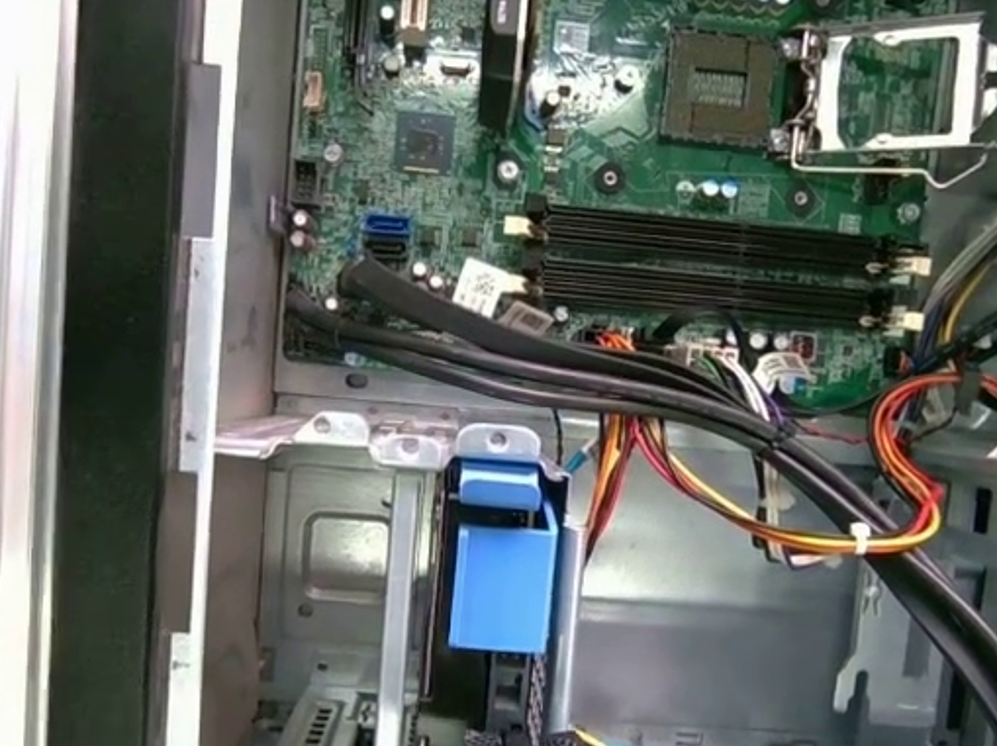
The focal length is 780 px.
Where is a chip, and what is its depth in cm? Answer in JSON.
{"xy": [719, 75], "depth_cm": 29.2}
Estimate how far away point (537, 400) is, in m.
0.228
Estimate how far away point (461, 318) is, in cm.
22.6
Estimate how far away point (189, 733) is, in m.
0.153
